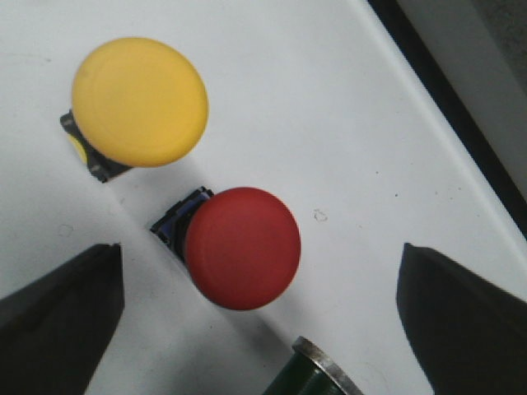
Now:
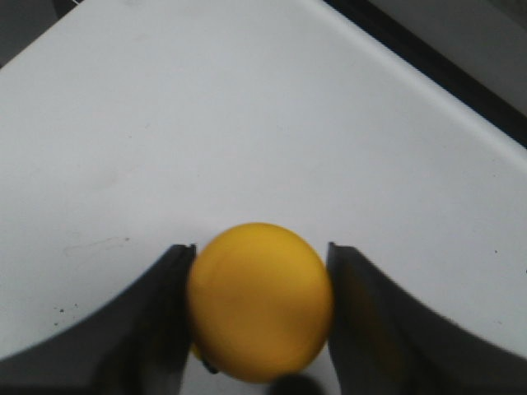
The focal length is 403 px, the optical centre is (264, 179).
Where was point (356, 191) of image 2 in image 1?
[274, 84]
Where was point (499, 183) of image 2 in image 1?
[398, 116]
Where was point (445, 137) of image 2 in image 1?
[367, 63]
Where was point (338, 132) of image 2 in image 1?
[273, 26]
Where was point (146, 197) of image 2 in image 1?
[67, 21]
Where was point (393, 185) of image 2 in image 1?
[307, 89]
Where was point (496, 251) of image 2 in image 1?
[375, 170]
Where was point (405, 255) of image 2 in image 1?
[299, 151]
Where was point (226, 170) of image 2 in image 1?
[155, 24]
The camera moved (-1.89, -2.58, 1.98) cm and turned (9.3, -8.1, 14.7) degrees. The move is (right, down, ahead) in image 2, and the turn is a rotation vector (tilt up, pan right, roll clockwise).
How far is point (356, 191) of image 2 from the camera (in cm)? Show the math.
Same point in image 1: (274, 84)
Lens distortion: small
Corrected for the turn = (274, 84) rotated by (-9.3, 8.1, -14.7) degrees = (314, 143)
Shift in y = 143 − 191 = -48 px
Pixels from centre = 143 − 179 = -36 px
Depth = (focal length × move down − pixels from centre × move ahead) ÷ shift = (403 × (-2.58) − (-36) × 1.98) ÷ (-48) = (-1039.74 − (-71.28)) ÷ (-48) = -968.46 ÷ (-48) = 20.2 cm
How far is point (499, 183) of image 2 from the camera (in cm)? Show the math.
Same point in image 1: (398, 116)
Lens distortion: small
Corrected for the turn = (398, 116) rotated by (-9.3, 8.1, -14.7) degrees = (448, 139)
Shift in x = 448 − 499 = -51 px
Pixels from centre = 448 − 264 = 184 px
Depth = (focal length × move right − pixels from centre × move ahead) ÷ shift = (403 × (-1.89) − 184 × 1.98) ÷ (-51) = (-761.67 − 364.32) ÷ (-51) = -1125.99 ÷ (-51) = 22.1 cm
